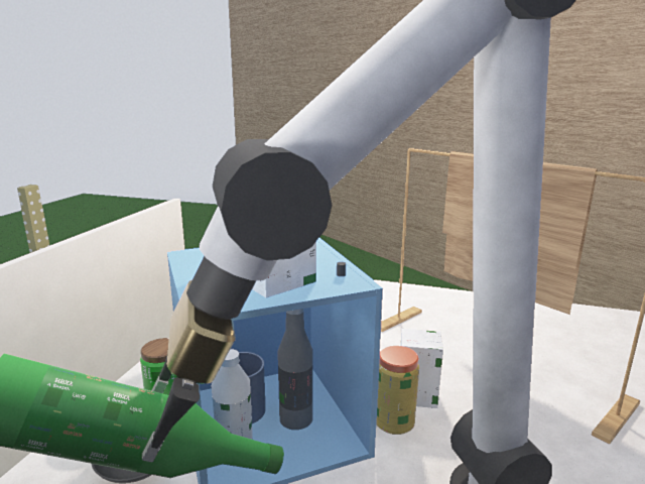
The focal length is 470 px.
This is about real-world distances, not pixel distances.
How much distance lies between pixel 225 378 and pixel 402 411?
0.306m

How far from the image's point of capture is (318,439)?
0.794 m

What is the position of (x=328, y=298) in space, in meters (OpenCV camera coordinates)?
(0.008, 0.078, 0.646)

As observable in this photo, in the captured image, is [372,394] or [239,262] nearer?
[239,262]

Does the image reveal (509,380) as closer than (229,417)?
Yes

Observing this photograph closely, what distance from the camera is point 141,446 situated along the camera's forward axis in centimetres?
44.5

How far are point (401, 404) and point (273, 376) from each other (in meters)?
0.289

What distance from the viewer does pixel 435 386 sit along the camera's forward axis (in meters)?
0.872

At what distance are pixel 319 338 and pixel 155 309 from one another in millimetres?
804

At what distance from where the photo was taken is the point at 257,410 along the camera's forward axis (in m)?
0.829

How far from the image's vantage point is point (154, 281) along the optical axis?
1.505 meters

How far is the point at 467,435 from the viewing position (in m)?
0.652

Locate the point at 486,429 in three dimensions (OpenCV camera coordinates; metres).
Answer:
(0.210, 0.240, 0.604)

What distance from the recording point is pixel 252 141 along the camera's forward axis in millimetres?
438

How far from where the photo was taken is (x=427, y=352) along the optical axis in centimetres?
85.3

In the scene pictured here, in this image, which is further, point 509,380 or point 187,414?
point 509,380

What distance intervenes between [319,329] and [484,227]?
18.92 inches
